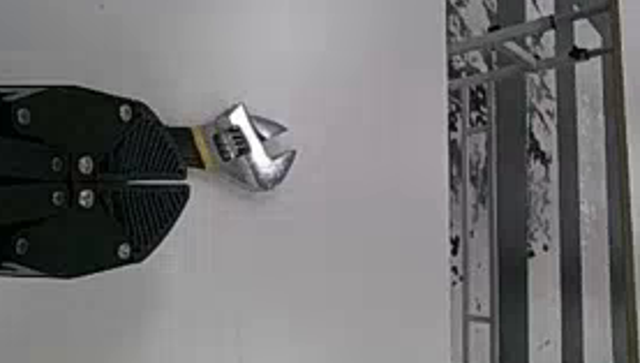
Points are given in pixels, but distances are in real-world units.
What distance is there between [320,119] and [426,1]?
18.4 cm

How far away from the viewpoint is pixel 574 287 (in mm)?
2681

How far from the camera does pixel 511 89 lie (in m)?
2.319

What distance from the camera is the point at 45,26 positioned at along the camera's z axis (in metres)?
0.223

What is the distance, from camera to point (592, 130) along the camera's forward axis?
3.125 m

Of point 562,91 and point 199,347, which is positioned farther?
point 562,91

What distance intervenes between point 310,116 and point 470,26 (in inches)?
77.41

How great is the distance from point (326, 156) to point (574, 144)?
2.942 meters

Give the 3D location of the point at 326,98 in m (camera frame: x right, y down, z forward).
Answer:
(0.005, -0.057, 0.345)

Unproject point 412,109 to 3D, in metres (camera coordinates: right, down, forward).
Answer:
(0.077, -0.060, 0.414)

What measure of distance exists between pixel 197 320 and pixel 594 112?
3504 millimetres

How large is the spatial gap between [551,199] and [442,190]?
2.369 metres

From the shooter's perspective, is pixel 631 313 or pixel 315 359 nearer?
pixel 315 359

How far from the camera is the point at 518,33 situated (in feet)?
4.307

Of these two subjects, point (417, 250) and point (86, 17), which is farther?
point (417, 250)

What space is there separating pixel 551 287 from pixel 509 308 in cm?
48.1

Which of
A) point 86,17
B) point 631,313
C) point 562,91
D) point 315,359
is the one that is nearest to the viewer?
point 86,17

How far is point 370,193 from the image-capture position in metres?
0.368

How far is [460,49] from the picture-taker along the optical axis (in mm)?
1424

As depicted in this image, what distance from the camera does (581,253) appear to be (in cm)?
280.2

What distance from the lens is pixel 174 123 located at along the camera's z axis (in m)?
0.263

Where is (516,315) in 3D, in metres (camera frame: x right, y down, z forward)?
(0.865, 0.590, 2.167)

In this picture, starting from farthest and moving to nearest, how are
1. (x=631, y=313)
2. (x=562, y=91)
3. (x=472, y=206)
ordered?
(x=562, y=91) → (x=472, y=206) → (x=631, y=313)
